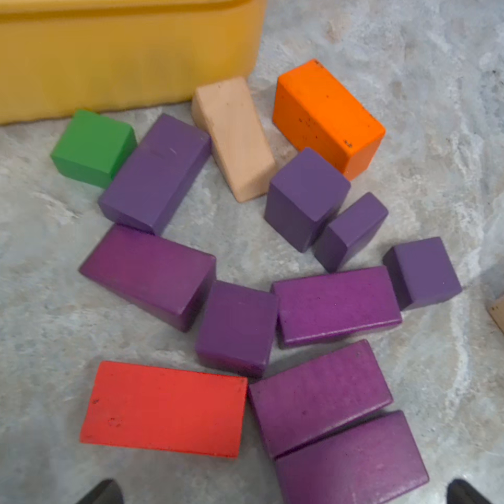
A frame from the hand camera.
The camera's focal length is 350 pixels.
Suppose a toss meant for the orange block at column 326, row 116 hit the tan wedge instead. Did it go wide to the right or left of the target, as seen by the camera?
Left.

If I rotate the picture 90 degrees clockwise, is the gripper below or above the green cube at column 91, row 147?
Below.

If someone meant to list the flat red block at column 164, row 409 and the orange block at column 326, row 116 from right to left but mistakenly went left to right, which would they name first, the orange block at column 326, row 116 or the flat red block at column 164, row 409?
The flat red block.

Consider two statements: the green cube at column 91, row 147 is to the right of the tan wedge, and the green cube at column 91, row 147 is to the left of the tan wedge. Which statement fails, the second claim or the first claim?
The first claim.

